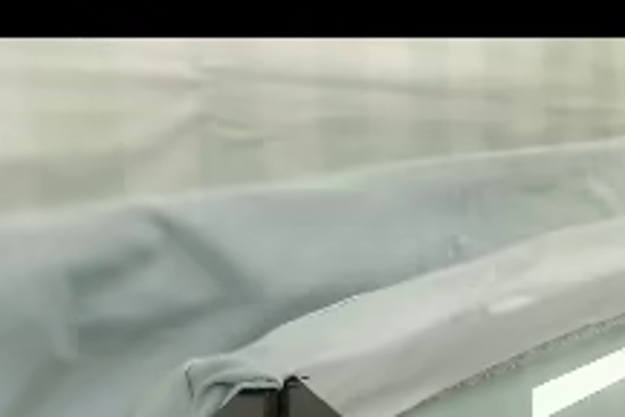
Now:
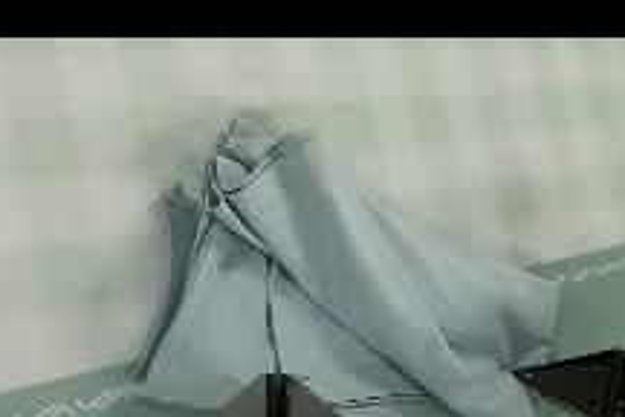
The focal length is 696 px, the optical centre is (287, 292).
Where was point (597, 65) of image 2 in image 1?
out of view
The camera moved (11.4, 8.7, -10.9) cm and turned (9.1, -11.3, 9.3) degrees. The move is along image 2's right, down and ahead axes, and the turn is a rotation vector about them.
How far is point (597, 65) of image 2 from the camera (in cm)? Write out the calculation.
Match in image 1: out of view, so can't triangulate
Depth ≈ 68.3 cm
